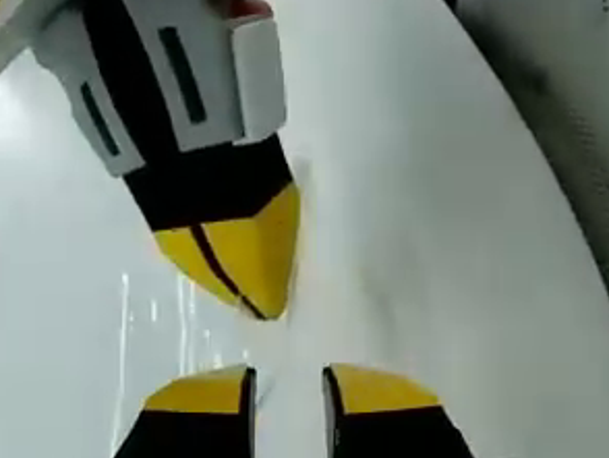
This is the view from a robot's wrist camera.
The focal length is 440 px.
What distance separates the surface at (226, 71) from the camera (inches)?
It's roughly 3.9 in from the lens.
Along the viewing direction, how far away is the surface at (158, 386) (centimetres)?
23.6 cm.
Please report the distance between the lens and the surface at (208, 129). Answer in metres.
0.109 m.
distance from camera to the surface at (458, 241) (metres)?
Roughly 0.190 m from the viewpoint.
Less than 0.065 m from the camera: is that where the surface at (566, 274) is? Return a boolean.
False
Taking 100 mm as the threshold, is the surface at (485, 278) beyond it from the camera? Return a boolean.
True
